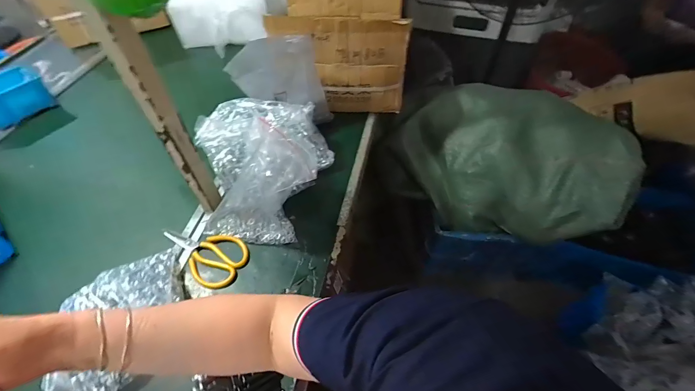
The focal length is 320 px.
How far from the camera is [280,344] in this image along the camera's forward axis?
0.35 m

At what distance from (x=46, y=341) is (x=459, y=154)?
1.02m

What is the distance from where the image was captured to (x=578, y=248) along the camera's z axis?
1108 millimetres

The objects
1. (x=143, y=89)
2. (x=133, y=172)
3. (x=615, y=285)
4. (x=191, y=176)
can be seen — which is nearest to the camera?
(x=143, y=89)

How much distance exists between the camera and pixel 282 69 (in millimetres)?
737

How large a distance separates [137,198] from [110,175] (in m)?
0.09

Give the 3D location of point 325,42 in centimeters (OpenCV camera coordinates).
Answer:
(-4.9, -34.5, 72.5)

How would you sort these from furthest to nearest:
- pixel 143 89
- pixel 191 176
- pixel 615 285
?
pixel 615 285, pixel 191 176, pixel 143 89

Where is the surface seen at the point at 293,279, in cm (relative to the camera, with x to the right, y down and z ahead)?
(-10.1, 15.8, 60.5)

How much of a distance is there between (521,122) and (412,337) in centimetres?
93.8

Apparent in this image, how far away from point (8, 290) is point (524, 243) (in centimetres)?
134.4

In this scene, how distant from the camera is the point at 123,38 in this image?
398 mm

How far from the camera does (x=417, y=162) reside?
114.6 cm

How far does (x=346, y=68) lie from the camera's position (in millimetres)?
783

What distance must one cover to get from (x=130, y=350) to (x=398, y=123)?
995 millimetres

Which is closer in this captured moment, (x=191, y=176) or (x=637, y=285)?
(x=191, y=176)

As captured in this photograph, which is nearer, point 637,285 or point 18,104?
point 18,104

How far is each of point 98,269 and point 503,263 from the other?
49.20 inches

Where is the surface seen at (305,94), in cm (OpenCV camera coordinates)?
(-9.8, -23.7, 75.5)

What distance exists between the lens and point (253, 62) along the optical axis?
73.8 cm

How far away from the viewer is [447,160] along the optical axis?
1.08 metres

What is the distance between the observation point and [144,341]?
1.035 feet
